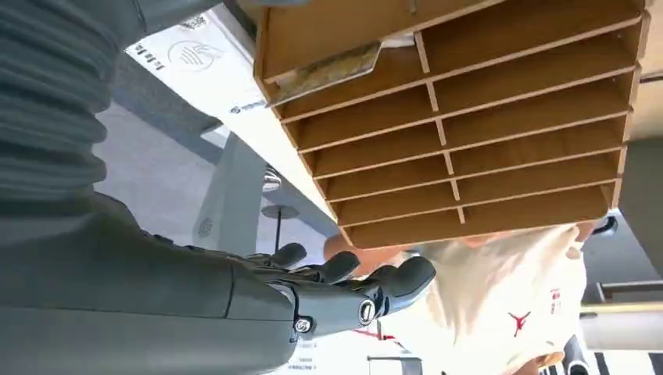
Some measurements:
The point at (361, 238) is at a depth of 11.9 inches.
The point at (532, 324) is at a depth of 29.6 inches.
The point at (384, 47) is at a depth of 8.4 inches.
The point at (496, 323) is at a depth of 28.0 inches.
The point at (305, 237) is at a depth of 134.2 inches.
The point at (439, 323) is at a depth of 28.0 inches.
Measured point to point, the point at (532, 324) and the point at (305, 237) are 108.6 inches apart.
